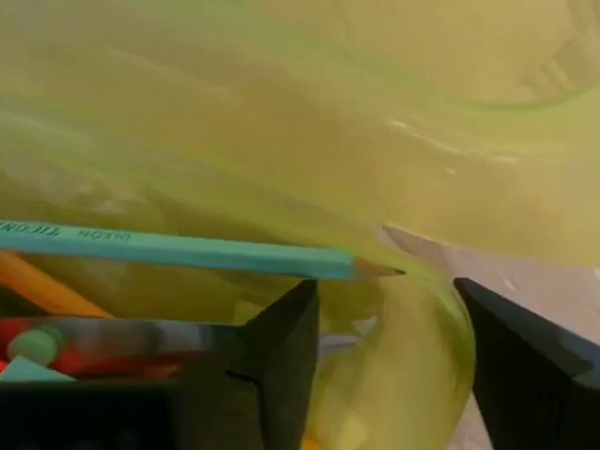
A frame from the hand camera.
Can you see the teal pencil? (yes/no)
Yes.
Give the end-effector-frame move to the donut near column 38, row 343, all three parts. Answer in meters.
Not visible.
